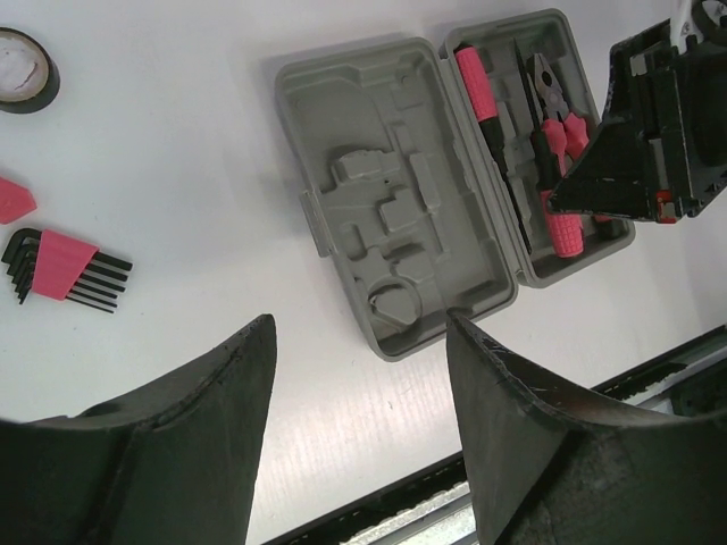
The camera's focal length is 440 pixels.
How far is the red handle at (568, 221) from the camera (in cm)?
31.4
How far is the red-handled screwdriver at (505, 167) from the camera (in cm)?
33.2
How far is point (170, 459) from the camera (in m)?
0.07
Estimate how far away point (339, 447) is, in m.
0.30
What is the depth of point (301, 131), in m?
0.30
